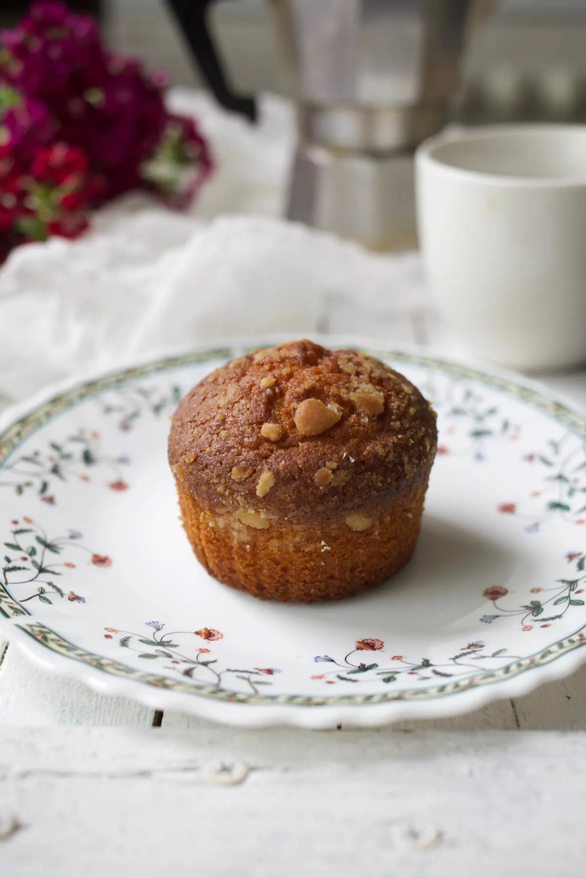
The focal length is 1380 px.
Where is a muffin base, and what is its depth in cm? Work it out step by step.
Location: (302, 552)
Edges: (193, 550), (411, 552)
Size in pixels = √((411 - 193)² + (552 - 550)²) = 218 px
Actual size ≈ 5.8 cm
Depth = focal length × actual size / size in pixels = 1380 × 5.8 / 218 = 36.7 cm
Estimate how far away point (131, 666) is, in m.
0.322
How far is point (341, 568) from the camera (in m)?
0.366
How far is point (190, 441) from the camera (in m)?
0.372
